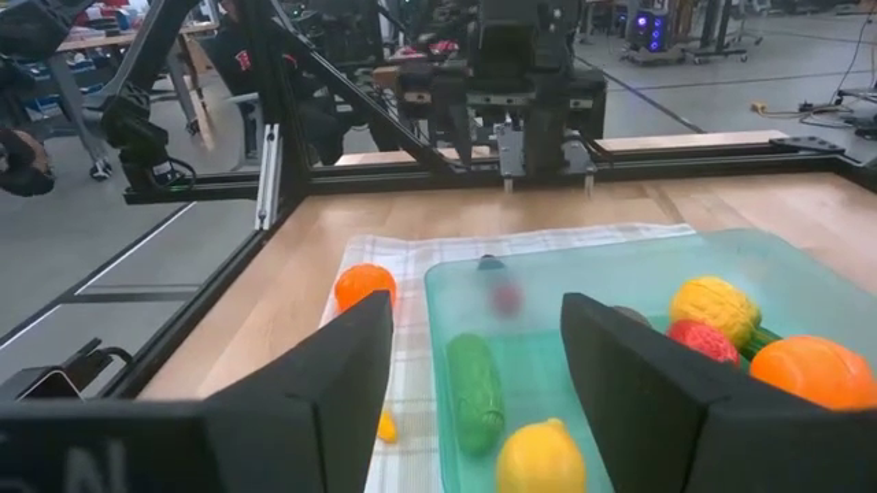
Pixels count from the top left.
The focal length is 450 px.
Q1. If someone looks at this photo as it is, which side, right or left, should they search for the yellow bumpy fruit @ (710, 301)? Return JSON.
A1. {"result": "right"}

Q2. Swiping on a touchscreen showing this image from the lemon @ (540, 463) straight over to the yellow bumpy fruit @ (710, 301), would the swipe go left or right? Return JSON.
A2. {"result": "right"}

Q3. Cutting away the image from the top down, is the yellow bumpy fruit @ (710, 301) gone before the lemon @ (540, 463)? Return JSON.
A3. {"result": "yes"}

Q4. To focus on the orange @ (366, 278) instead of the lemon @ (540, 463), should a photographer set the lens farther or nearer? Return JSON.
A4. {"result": "farther"}

